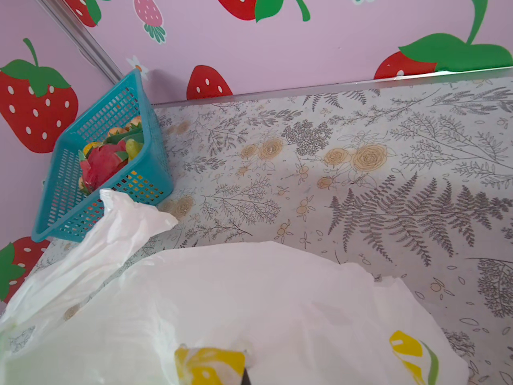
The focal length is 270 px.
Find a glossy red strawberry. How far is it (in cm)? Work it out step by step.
Pixel: (34, 98)
Edge pixels: (7, 122), (60, 74)
Size in the image = √((60 − 7)² + (122 − 74)²) = 72 px
Real size ≈ 16.3 cm
Depth = focal length × real size ÷ size in the image = 270 × 16.3 ÷ 72 = 61.1 cm
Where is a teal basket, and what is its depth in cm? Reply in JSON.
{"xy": [150, 183], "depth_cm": 45.4}
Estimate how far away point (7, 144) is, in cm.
61.4
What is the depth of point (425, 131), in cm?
30.9
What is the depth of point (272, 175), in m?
0.396
